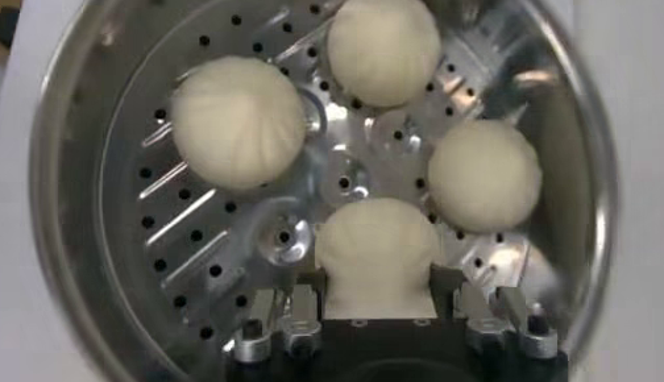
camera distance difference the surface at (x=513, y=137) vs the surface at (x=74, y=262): 0.076 m.
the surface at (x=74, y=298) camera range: 0.181 m.
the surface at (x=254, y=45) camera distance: 0.280 m.
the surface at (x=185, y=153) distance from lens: 0.239 m.
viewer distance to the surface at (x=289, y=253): 0.264 m.
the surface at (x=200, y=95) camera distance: 0.228 m.
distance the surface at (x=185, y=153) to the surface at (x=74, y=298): 0.088 m.
